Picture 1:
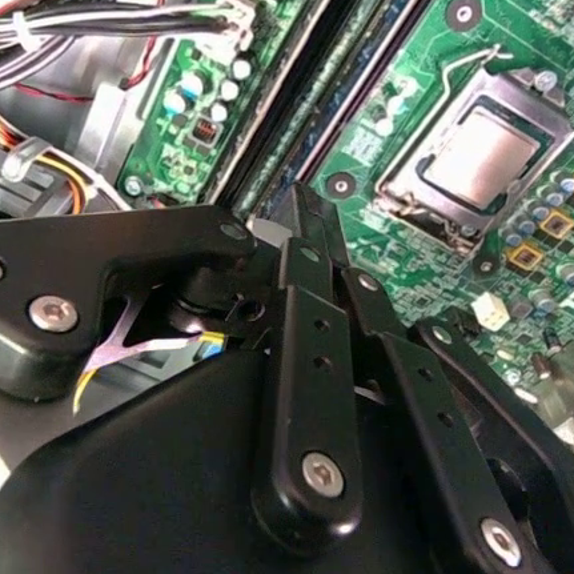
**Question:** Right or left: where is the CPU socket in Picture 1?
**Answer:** right

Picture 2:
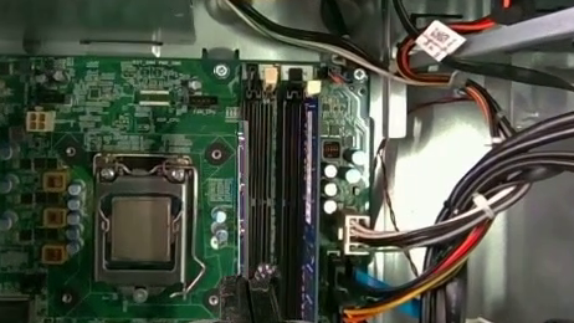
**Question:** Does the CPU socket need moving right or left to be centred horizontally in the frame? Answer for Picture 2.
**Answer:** right

